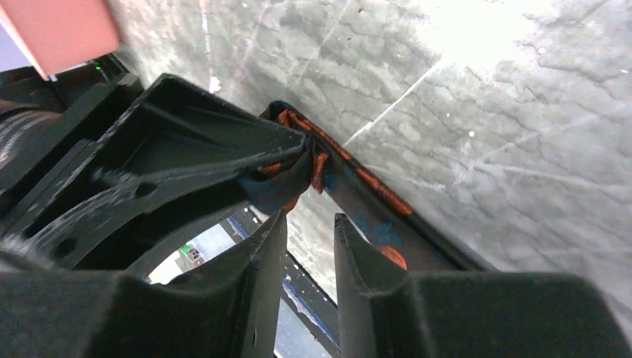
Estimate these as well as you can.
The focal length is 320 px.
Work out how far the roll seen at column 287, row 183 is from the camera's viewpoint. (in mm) About 161 millimetres.
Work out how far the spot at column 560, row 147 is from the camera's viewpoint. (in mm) About 92 millimetres.
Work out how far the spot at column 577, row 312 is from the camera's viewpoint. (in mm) About 31 millimetres.
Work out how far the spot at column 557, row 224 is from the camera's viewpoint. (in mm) About 104 millimetres.
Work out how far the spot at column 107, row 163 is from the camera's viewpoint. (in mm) About 136 millimetres.
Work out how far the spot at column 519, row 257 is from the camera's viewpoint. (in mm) About 121 millimetres.
